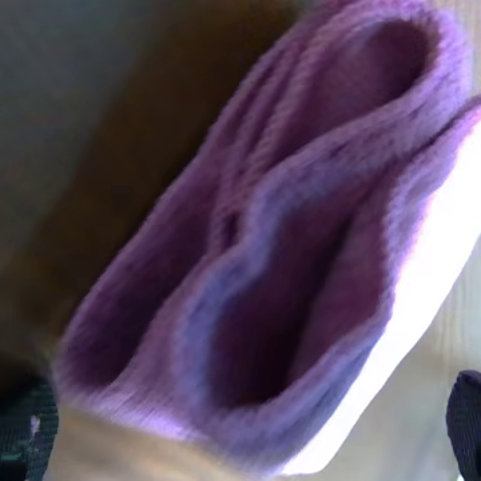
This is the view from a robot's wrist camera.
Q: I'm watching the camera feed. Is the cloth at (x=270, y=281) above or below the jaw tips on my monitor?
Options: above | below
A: above
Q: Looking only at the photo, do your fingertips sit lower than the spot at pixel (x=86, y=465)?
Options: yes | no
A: no
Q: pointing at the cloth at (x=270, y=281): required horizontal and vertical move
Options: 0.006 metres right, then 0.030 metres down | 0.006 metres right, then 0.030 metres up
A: 0.006 metres right, then 0.030 metres up
